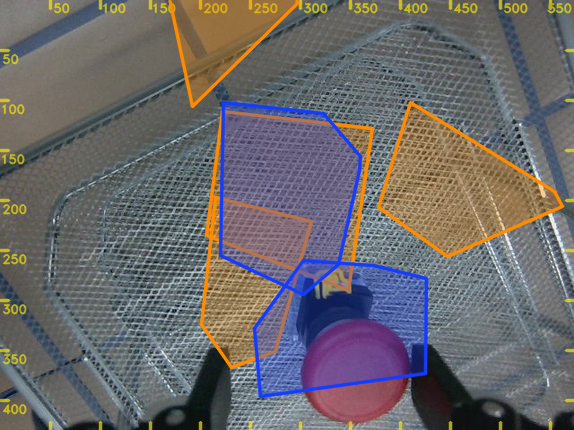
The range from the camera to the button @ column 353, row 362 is 16 centimetres.
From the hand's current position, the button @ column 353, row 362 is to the right.
